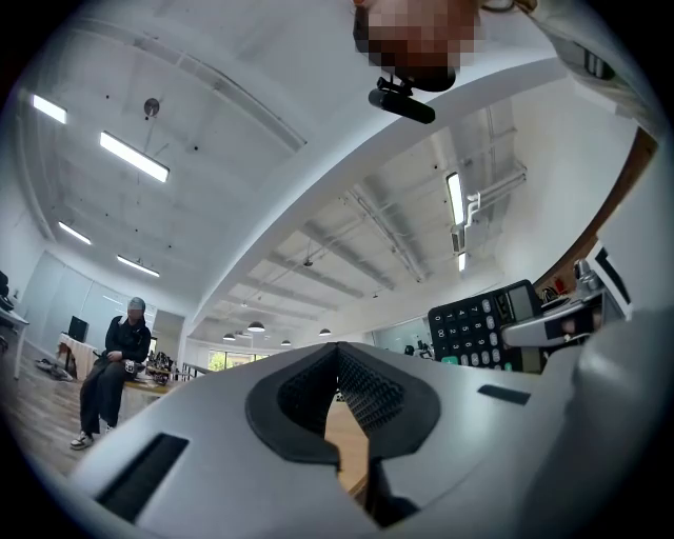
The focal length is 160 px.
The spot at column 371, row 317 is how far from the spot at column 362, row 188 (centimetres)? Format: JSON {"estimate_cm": 584}
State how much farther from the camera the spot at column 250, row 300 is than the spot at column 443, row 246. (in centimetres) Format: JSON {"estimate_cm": 168}
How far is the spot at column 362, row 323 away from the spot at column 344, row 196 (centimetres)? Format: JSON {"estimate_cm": 598}
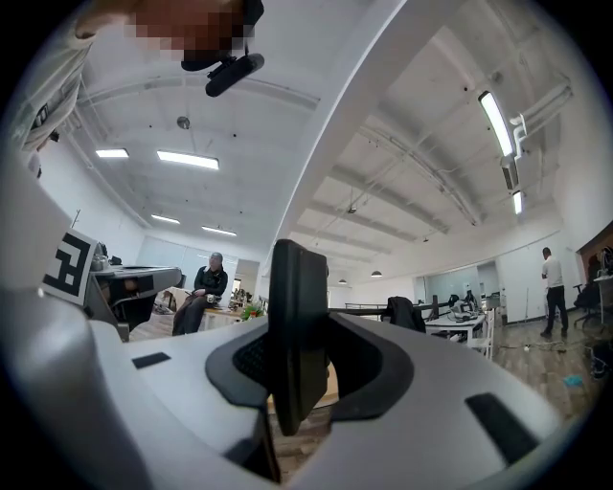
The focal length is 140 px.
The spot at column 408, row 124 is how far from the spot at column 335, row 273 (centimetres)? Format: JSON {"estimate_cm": 791}
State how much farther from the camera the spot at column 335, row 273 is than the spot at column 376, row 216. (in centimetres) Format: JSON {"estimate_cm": 405}
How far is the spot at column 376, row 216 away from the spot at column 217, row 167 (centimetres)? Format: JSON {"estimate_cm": 458}
